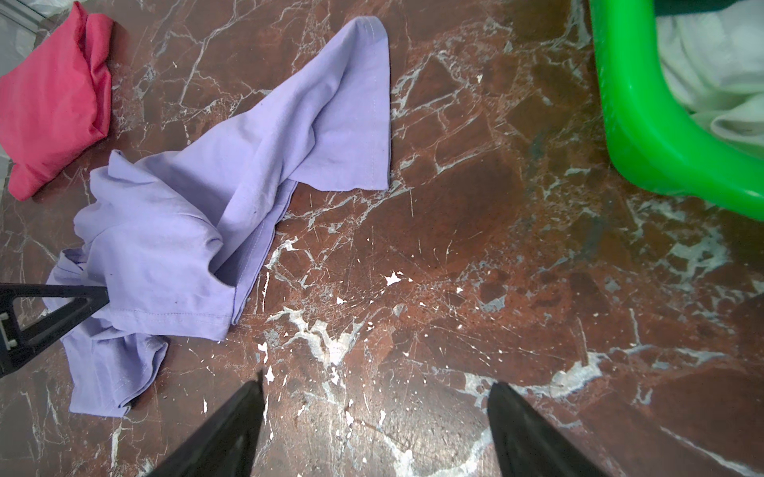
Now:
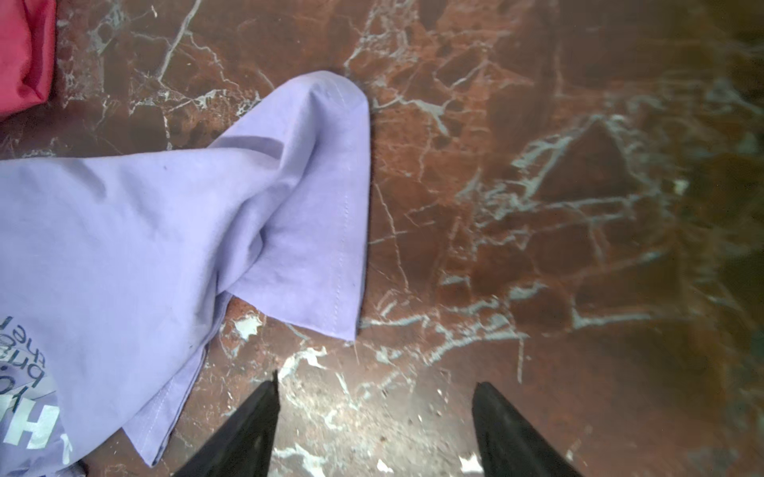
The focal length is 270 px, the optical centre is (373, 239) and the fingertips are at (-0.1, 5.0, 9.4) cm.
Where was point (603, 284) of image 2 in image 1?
[449, 144]
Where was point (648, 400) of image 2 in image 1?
[484, 202]
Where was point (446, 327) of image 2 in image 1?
[367, 198]
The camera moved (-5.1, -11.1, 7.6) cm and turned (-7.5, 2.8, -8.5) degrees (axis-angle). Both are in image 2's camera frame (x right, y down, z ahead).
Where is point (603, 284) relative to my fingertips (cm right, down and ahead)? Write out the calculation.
Match in image 1: (449, 144)
Lens distortion: small
Without the rotation = (449, 144) rotated by (7.5, -2.8, 8.5) degrees = (455, 116)
Parallax in y = 116 - 284 = -168 px
Pixels from centre = 116 - 239 = -123 px
Depth = (focal length × move down - pixels from centre × move ahead) / parallax = (270 × (-11.1) - (-123) × 7.6) / (-168) = (-2997 - (-934.8)) / (-168) = -2062.2 / (-168) = 12.3 cm
Right of the camera ≈ 10.6 cm
Down from the camera ≈ 1.9 cm
Offset = (right, down, depth) - fingertips = (10.6, 1.9, 12.3) - (-0.1, 5.0, 9.4) = (10.7, -3.1, 2.9) cm
Between the fingers? no
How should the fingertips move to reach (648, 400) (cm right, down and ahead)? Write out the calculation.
Match in image 1: (484, 202)
Lens distortion: small
Without the rotation = (484, 202) rotated by (7.5, -2.8, 8.5) degrees = (478, 182)
Parallax in y = 182 - 400 = -218 px
Pixels from centre = 182 - 239 = -57 px
Depth = (focal length × move down - pixels from centre × move ahead) / parallax = (270 × (-11.1) - (-57) × 7.6) / (-218) = (-2997 - (-433.2)) / (-218) = -2563.8 / (-218) = 11.8 cm
Right of the camera ≈ 12.1 cm
Down from the camera ≈ 6.6 cm
Offset = (right, down, depth) - fingertips = (12.1, 6.6, 11.8) - (-0.1, 5.0, 9.4) = (12.2, 1.6, 2.4) cm
Between the fingers? no
